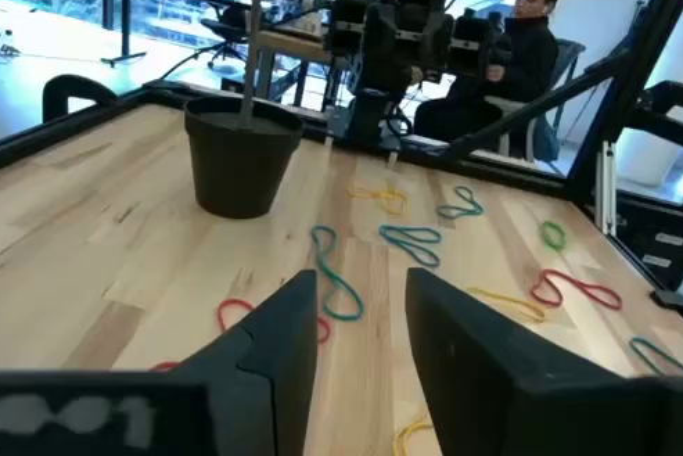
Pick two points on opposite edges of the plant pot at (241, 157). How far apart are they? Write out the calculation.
Physical size ≈ 9.5 cm
Edges: (191, 158), (290, 158)
Size in pixels = 290 - 191 = 99 px
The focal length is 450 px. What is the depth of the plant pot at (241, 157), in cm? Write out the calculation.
Depth = focal length * physical size / size in pixels = 450 * 9.5 / 99 = 43.2 cm
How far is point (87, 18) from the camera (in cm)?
441.9
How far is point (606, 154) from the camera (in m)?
0.692
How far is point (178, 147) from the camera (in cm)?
60.1
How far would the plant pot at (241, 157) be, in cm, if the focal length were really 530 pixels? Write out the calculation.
Depth = focal length * physical size / size in pixels = 530 * 9.5 / 99 = 50.9 cm
